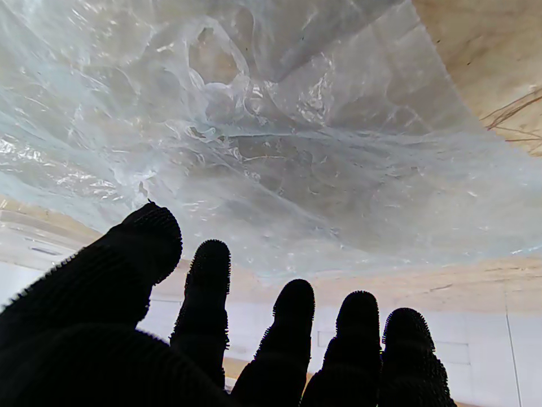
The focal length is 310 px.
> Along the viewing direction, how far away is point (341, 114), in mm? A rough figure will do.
103mm
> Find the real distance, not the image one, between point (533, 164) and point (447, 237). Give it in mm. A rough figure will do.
77mm
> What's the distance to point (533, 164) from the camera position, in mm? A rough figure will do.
119mm
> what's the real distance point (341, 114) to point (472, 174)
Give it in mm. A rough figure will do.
64mm
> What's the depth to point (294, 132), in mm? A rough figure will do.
116mm
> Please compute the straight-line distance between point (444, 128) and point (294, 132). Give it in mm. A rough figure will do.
50mm
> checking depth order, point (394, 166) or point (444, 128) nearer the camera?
point (444, 128)
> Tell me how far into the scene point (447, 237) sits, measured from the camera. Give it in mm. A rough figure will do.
186mm
